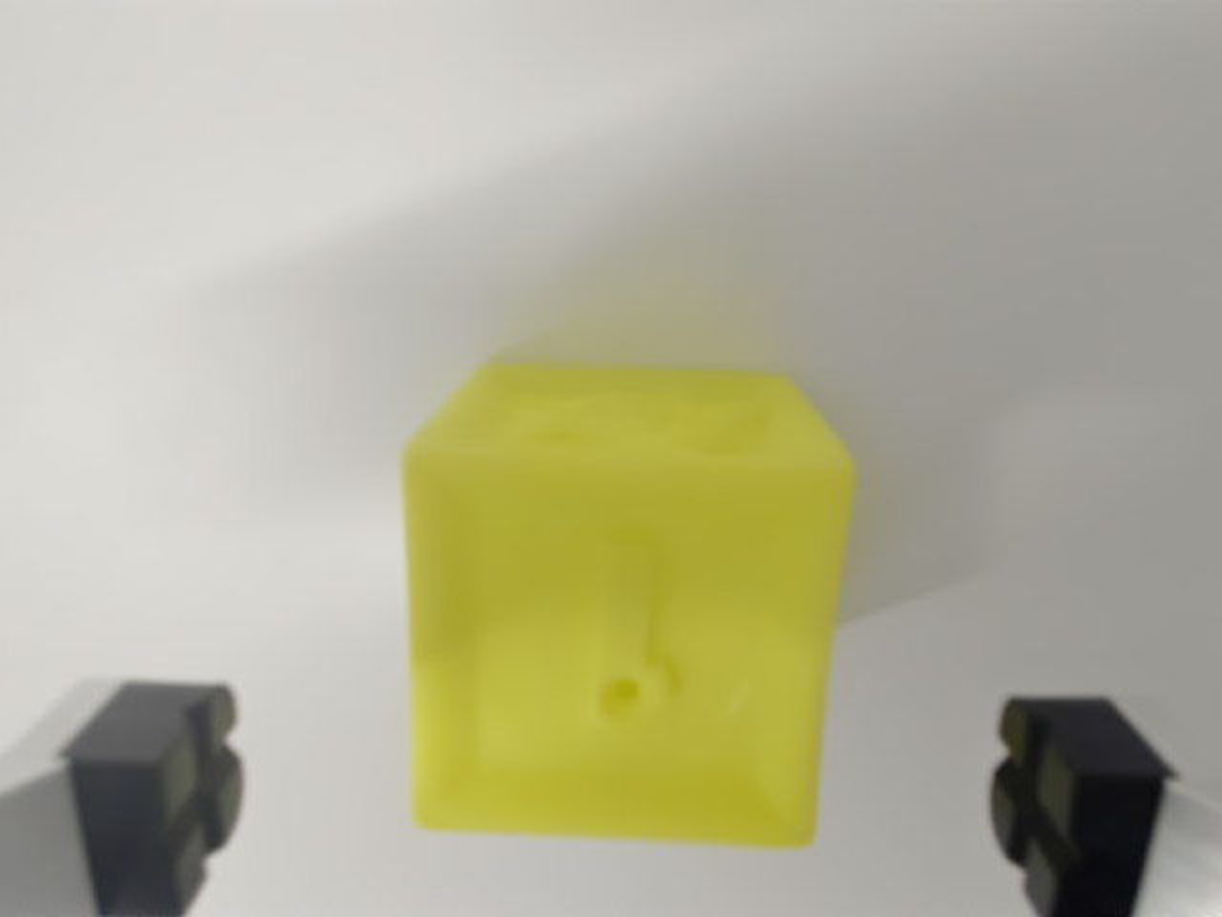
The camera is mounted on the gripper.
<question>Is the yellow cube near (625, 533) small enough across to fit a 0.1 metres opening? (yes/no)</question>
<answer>yes</answer>
